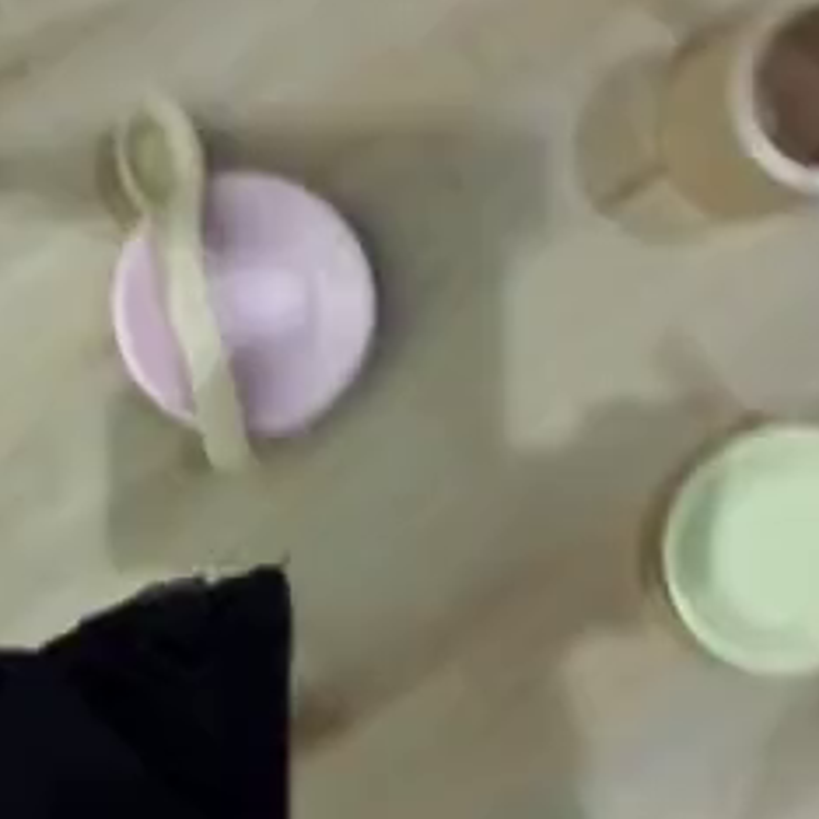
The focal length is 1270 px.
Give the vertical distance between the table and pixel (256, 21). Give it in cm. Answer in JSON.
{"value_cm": 0.0}
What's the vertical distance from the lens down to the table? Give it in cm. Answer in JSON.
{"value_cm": 40.4}
